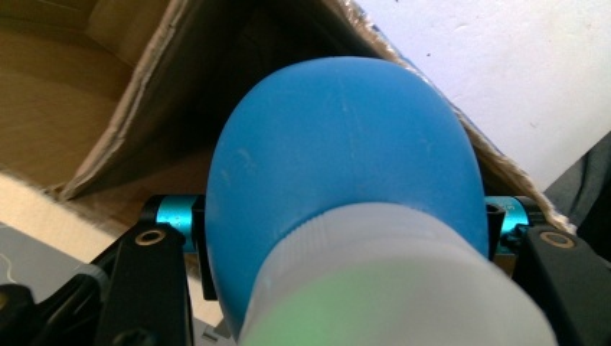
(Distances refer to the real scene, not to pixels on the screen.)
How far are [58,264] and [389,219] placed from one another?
430mm

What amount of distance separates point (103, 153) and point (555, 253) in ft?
0.42

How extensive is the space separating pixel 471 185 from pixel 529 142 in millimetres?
240

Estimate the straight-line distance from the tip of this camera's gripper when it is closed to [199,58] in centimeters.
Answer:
9.4

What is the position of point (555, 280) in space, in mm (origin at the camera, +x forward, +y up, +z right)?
(70, -24, 57)

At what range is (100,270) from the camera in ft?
0.27

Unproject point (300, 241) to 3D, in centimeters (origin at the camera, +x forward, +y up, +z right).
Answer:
(7.1, -1.6, -0.1)

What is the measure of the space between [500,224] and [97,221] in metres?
0.13

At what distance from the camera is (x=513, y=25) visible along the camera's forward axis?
240 mm

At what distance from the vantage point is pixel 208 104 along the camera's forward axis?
0.25 metres

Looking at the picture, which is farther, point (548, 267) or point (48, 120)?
point (48, 120)

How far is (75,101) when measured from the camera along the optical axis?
0.484 feet

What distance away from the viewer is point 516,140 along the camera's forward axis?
272 mm

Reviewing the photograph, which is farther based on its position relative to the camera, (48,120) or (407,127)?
(48,120)

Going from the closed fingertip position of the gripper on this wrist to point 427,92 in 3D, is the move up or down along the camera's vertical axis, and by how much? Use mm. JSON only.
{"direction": "up", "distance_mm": 31}

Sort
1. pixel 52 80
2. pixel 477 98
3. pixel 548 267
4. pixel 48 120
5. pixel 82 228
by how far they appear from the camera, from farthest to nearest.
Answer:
pixel 82 228, pixel 477 98, pixel 52 80, pixel 48 120, pixel 548 267

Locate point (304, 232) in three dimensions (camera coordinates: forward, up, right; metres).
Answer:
(0.074, -0.014, 0.000)

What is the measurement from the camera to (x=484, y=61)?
0.25 metres

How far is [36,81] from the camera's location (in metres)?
0.14

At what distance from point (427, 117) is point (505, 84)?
8.65 inches

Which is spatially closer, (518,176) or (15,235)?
(518,176)

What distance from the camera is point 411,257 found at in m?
0.06

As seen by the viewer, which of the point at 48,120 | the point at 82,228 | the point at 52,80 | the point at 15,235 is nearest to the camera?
the point at 48,120

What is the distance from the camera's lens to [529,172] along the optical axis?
0.933ft

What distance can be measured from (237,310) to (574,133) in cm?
32.5

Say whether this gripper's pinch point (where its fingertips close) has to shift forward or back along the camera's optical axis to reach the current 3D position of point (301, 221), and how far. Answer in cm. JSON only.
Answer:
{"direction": "back", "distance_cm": 3.4}

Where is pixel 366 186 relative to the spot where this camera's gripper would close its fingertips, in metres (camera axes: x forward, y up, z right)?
(-0.033, 0.004, 0.006)
